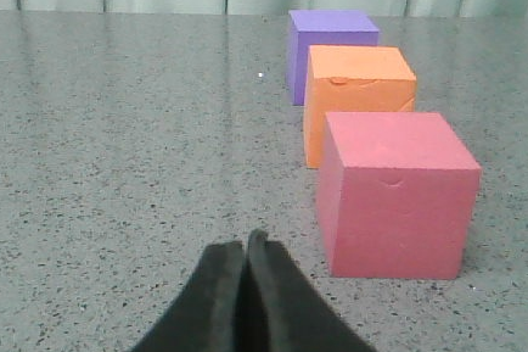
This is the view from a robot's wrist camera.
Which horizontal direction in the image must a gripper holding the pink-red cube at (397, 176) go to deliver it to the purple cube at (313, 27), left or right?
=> Left.
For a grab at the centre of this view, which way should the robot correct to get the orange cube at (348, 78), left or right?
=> Right.
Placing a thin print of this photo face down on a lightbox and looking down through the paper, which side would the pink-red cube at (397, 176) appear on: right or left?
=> Left.
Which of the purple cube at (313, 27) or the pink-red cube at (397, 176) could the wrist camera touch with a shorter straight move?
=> The pink-red cube.
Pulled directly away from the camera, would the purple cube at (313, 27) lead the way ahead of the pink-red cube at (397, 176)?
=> Yes.
